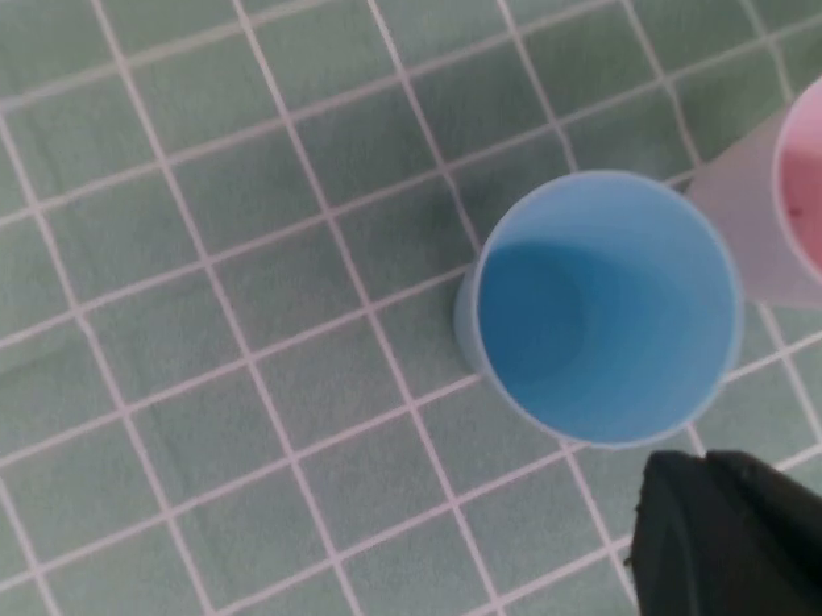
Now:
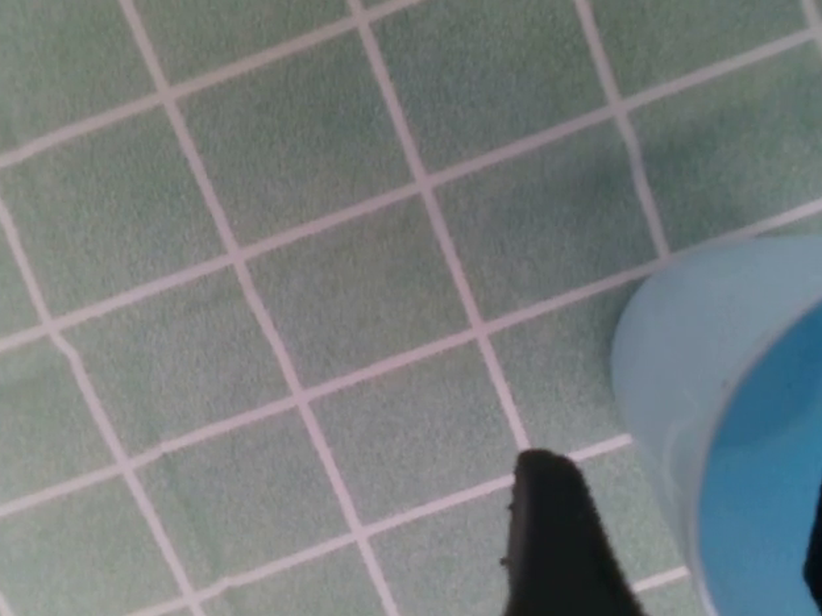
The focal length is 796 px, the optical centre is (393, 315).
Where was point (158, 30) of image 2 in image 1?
[159, 124]
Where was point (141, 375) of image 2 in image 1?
[138, 346]
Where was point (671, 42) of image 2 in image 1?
[472, 132]
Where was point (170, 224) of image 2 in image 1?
[162, 243]
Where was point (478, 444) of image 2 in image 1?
[372, 385]
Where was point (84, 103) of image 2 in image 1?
[108, 168]
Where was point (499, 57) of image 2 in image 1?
[372, 140]
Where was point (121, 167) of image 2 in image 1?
[130, 207]
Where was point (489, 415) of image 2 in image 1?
[378, 365]
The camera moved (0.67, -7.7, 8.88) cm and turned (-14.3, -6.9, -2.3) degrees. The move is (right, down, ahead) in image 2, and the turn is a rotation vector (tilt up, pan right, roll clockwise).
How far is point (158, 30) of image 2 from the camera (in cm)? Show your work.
Match in image 1: (159, 124)
Lens distortion: small
Without the rotation = (159, 124) rotated by (14.3, 6.9, 2.3) degrees = (255, -104)
Shift in y = -104 - 30 = -134 px
Pixels from centre = -104 - 315 = -419 px
Depth = (focal length * move down - pixels from centre * move ahead) / shift = (796 * (-7.7) - (-419) * 8.88) / (-134) = (-6129.2 - (-3720.72)) / (-134) = -2408.48 / (-134) = 18.0 cm
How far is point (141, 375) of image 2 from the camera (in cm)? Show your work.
Match in image 1: (138, 346)
Lens distortion: small
Without the rotation = (138, 346) rotated by (14.3, 6.9, 2.3) degrees = (239, 138)
Shift in y = 138 - 375 = -237 px
Pixels from centre = 138 - 315 = -177 px
Depth = (focal length * move down - pixels from centre * move ahead) / shift = (796 * (-7.7) - (-177) * 8.88) / (-237) = (-6129.2 - (-1571.76)) / (-237) = -4557.44 / (-237) = 19.2 cm
